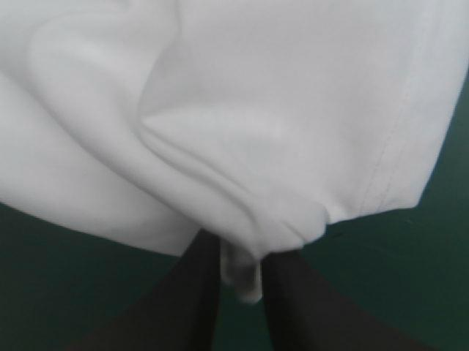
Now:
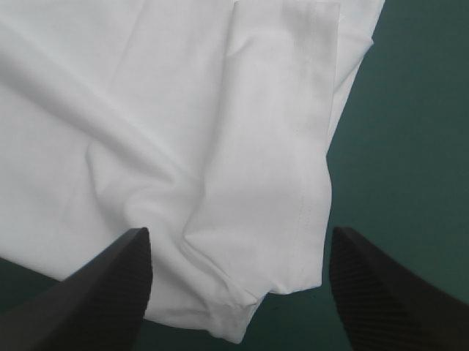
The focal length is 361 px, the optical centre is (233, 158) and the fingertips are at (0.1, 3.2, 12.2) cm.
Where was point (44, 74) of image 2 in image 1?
out of view
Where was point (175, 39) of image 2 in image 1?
out of view
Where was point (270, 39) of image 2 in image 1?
out of view
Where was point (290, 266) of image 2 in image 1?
[366, 179]
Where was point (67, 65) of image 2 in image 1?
out of view
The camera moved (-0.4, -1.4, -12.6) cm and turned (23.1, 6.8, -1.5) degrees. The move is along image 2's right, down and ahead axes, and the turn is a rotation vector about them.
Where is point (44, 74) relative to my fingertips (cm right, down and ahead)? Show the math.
Same point in image 1: out of view, so can't triangulate
Estimated depth ≈ 26.1 cm
Right of the camera ≈ -13.5 cm
Down from the camera ≈ -6.0 cm
Offset = (right, down, depth) - fingertips = (-13.5, -6.0, 26.1) - (0.1, 3.2, 12.2) = (-13.6, -9.2, 13.9) cm
Would the fingertips close on that exact spot? no
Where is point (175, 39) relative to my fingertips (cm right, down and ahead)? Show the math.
Same point in image 1: out of view, so can't triangulate
Estimated depth ≈ 25.4 cm
Right of the camera = (x - centre x) * depth / focal length = (175 - 233) * 25.4 / 361 = -4.1 cm
Down from the camera = (y - centre y) * depth / focal length = (39 - 158) * 25.4 / 361 = -8.4 cm
Offset = (right, down, depth) - fingertips = (-4.1, -8.4, 25.4) - (0.1, 3.2, 12.2) = (-4.2, -11.6, 13.2) cm
Would the fingertips close on that exact spot? no
